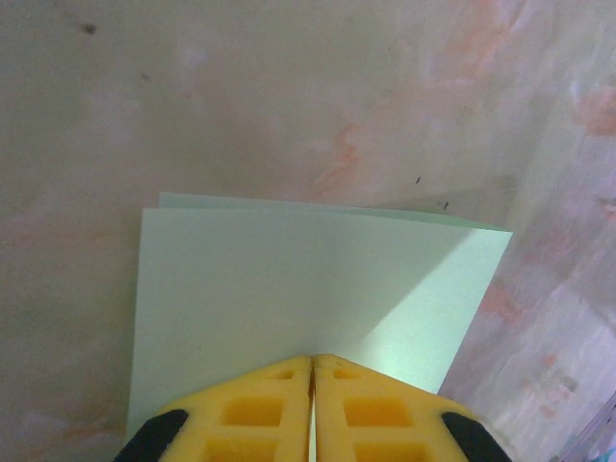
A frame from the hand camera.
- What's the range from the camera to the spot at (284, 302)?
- about 3.0 inches
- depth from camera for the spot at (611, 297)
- about 11.5 inches
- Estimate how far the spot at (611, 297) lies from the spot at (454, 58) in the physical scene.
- about 11.9 inches
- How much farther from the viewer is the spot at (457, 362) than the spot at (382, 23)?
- about 3.0 inches
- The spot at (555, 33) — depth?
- about 4.4 inches
